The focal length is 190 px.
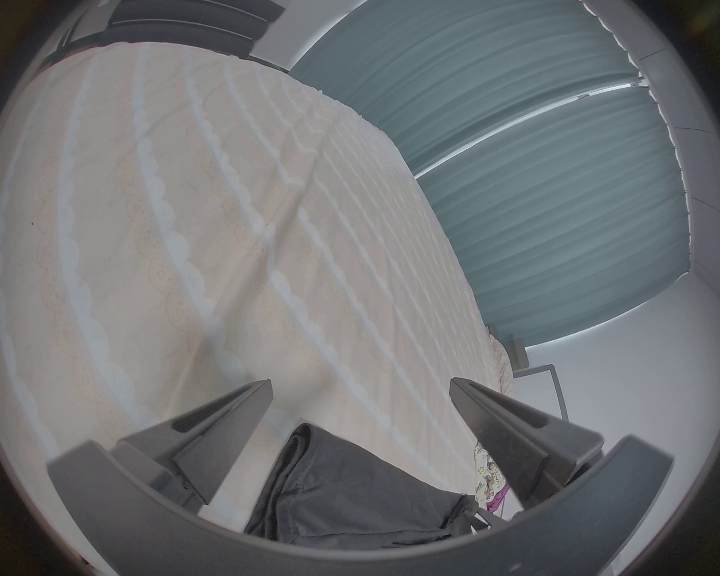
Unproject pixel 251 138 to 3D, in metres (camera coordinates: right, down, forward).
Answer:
(-0.140, -0.194, 0.192)

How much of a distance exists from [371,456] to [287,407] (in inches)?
4.43

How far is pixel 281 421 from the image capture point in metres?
0.126

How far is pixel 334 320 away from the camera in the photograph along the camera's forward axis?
8.19 inches

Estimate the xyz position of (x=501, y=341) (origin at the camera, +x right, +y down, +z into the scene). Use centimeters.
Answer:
(141.3, 53.6, 163.2)

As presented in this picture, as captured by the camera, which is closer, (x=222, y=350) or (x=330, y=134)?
(x=222, y=350)

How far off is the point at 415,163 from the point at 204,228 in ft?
5.061

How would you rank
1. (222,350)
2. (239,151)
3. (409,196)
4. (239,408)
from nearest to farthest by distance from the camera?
1. (239,408)
2. (222,350)
3. (239,151)
4. (409,196)

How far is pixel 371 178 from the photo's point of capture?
1.494 feet

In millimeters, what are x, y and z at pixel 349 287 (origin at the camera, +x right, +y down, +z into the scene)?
(-13, -1, 247)

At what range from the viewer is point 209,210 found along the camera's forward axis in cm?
13.4

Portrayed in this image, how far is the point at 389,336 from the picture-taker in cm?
27.9

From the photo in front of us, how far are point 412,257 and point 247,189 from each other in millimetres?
394

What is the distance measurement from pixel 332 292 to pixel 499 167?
60.61 inches

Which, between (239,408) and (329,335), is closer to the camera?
(239,408)

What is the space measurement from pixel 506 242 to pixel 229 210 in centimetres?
166.8

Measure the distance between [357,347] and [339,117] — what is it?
622mm

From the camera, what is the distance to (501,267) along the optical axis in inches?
52.58

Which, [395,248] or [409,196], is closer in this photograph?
[395,248]

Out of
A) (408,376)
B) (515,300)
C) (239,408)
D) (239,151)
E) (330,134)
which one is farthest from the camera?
(515,300)

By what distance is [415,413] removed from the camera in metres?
0.266

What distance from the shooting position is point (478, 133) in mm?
980

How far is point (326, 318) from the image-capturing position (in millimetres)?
200
